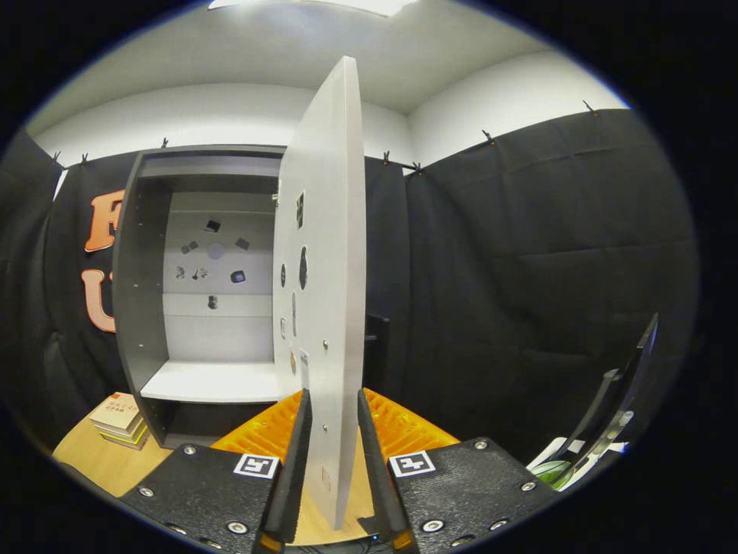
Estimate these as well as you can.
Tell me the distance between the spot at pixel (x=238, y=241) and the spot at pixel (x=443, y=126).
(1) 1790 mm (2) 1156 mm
(1)
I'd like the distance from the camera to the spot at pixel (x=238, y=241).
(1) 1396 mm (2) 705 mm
(2)
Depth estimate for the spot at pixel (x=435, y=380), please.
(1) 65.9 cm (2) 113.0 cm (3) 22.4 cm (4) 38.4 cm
(2)
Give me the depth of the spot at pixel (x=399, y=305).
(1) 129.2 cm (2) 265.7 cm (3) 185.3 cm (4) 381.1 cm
(1)
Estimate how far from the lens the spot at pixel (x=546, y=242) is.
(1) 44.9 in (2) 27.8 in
(2)
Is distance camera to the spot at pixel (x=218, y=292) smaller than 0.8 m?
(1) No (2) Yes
(2)
